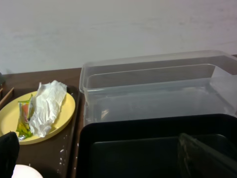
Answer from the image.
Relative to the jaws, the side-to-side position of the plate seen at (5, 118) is 21.4cm to the left.
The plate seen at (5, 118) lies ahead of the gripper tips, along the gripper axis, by 24.0cm.
